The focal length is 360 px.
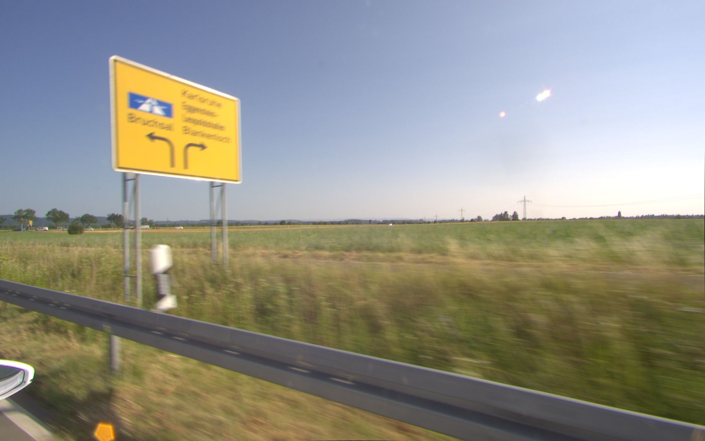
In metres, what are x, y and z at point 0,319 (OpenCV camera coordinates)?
(-5.67, 1.43, 5.79)

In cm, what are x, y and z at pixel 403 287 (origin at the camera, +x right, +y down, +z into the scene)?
(77, 87, 546)

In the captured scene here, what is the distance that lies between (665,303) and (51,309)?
6881 mm

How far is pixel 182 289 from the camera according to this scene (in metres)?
3.23

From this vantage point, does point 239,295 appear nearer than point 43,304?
No

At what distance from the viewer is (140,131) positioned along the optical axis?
6027 mm

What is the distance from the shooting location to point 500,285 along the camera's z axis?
484 cm

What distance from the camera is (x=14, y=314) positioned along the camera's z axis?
6009mm

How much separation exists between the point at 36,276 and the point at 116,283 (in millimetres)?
3386

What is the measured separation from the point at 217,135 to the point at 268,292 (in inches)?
140

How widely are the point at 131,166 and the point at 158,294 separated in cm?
368

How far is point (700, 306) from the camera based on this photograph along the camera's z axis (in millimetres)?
3624

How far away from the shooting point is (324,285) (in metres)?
5.67

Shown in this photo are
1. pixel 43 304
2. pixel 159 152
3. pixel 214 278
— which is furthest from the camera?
pixel 214 278

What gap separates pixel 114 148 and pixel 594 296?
6942 millimetres

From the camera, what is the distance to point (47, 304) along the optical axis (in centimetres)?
450

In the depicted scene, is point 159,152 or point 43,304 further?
point 159,152

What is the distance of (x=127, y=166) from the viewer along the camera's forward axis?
5856 mm

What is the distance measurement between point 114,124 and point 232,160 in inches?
91.6

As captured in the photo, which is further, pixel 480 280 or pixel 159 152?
pixel 159 152

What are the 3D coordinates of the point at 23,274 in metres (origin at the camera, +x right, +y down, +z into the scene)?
(-8.99, 1.24, 9.84)

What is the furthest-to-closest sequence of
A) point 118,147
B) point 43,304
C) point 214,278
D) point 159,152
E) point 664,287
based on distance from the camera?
point 214,278
point 159,152
point 118,147
point 43,304
point 664,287

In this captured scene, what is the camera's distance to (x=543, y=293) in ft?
14.4
